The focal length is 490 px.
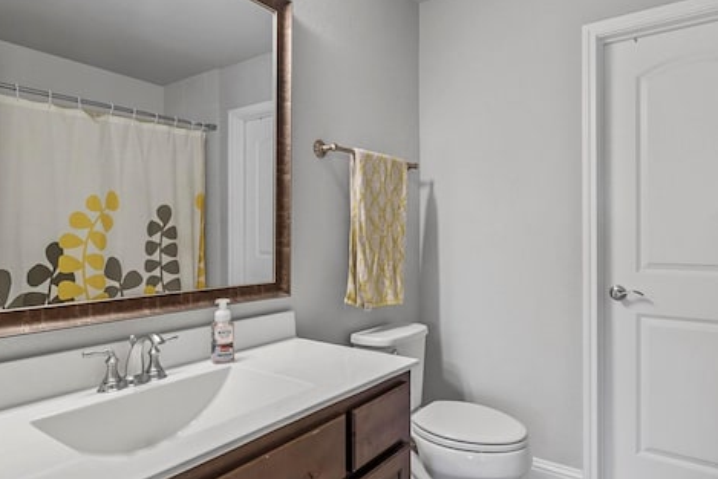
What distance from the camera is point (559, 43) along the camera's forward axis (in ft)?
6.55

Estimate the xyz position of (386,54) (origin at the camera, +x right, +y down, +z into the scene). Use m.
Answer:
(0.13, -0.83, 2.20)

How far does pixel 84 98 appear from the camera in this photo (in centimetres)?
121

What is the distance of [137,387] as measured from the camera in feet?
3.77

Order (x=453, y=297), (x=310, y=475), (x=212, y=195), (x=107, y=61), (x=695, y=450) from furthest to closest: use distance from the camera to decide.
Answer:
(x=453, y=297), (x=695, y=450), (x=212, y=195), (x=107, y=61), (x=310, y=475)

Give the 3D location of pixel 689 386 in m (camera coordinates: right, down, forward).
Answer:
(1.28, 0.57, 1.77)

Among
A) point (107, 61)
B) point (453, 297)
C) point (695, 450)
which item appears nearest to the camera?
point (107, 61)

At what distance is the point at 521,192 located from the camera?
2108mm

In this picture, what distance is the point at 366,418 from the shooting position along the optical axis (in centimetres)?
117

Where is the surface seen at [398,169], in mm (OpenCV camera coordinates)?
(176, -300, 2074)

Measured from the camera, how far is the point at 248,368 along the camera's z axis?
130 cm

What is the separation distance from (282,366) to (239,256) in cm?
41

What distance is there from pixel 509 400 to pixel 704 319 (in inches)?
34.4

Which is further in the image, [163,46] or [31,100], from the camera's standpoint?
[163,46]

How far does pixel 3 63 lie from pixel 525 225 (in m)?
1.80

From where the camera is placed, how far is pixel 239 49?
1557mm

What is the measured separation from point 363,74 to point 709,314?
1660 millimetres

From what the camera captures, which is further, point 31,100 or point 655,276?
point 655,276

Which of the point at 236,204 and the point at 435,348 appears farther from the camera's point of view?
the point at 435,348

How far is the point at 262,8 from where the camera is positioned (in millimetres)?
1614

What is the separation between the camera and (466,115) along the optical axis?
2267 millimetres

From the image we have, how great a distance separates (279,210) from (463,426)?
3.26ft

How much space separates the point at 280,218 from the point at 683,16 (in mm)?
1645
